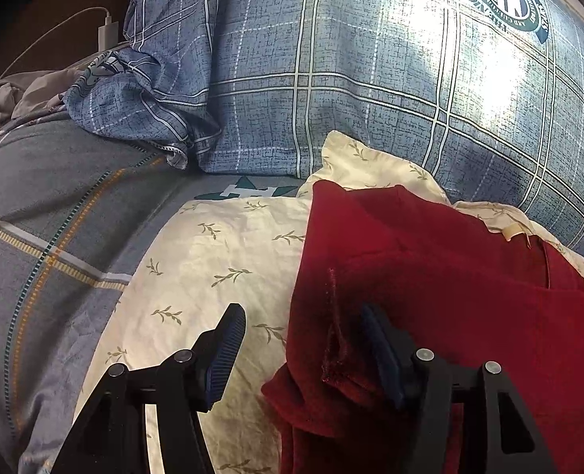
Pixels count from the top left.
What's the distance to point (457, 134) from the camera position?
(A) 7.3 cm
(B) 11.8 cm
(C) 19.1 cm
(C) 19.1 cm
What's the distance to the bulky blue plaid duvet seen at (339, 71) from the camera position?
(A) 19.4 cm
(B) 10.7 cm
(A) 19.4 cm
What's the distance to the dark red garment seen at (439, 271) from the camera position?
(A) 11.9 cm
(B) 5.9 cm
(A) 11.9 cm
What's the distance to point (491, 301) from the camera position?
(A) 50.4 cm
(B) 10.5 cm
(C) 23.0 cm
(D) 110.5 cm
(B) 10.5 cm
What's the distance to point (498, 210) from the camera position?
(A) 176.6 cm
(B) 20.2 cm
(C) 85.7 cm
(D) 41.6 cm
(B) 20.2 cm
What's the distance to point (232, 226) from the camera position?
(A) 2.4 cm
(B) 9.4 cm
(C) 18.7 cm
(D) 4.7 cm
(C) 18.7 cm
